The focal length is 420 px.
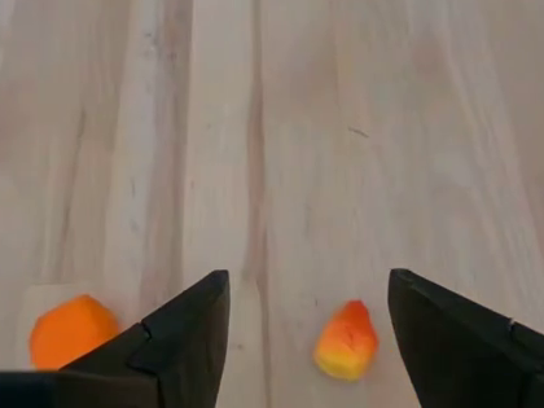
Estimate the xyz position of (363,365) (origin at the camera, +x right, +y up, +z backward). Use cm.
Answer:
(4.0, -7.1, -18.0)

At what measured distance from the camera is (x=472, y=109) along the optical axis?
9.43 inches

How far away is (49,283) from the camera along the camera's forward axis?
0.758 ft

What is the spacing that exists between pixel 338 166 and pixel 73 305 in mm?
155

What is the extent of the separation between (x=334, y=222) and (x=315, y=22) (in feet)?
0.448

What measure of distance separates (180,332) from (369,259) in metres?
0.162

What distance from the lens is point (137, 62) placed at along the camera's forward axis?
278 mm

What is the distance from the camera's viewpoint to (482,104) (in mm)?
240

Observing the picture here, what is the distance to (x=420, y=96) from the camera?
246mm

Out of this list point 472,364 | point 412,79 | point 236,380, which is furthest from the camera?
point 412,79

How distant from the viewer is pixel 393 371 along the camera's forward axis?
0.646 ft

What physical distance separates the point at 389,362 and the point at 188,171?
0.150 meters

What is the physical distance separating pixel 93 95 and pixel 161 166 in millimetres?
75

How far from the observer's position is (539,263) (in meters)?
0.206

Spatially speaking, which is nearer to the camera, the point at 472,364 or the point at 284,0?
the point at 472,364

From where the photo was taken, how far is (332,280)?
21.5 cm

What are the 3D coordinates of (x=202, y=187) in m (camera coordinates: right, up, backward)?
(-0.040, 0.010, -0.241)

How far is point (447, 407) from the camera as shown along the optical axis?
7.7 centimetres

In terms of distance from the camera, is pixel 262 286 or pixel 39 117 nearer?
pixel 262 286

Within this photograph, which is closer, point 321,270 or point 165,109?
point 321,270

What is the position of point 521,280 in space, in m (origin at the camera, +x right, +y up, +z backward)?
(0.123, -0.038, -0.205)

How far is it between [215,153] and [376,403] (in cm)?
15.8

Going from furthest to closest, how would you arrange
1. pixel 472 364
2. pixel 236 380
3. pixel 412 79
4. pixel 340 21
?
1. pixel 340 21
2. pixel 412 79
3. pixel 236 380
4. pixel 472 364
